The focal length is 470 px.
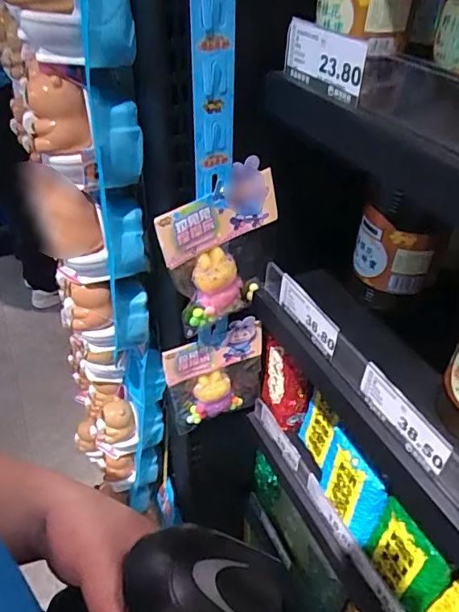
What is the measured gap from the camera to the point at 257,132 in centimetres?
42.8

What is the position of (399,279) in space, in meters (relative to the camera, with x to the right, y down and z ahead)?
(0.166, -0.026, 0.464)

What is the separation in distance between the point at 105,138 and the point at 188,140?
0.08 meters

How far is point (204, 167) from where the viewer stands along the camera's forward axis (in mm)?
433

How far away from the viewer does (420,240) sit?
438 mm

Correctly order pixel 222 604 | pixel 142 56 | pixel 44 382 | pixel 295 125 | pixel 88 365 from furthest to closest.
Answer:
pixel 44 382 → pixel 88 365 → pixel 142 56 → pixel 295 125 → pixel 222 604

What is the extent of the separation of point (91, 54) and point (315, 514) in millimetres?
539

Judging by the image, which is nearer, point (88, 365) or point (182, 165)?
point (182, 165)

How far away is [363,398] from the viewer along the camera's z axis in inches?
16.30

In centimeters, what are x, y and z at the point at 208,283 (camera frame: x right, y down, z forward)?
(-2.1, -2.4, 49.4)

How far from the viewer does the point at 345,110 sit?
12.69 inches

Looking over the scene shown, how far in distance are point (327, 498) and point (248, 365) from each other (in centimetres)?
19.2

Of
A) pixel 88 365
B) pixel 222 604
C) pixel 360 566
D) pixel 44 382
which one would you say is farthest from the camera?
pixel 44 382

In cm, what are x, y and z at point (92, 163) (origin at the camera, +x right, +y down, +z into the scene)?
(-12.7, -13.3, 44.1)

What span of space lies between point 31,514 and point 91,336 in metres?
0.25

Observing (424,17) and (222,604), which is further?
(424,17)

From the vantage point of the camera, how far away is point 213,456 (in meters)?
0.83

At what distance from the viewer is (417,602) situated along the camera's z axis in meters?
0.44

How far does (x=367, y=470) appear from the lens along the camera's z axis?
45.8cm

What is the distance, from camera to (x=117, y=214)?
1.649 feet

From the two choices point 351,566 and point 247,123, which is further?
point 351,566

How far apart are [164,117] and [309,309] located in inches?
8.54

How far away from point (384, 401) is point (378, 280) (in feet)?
0.45
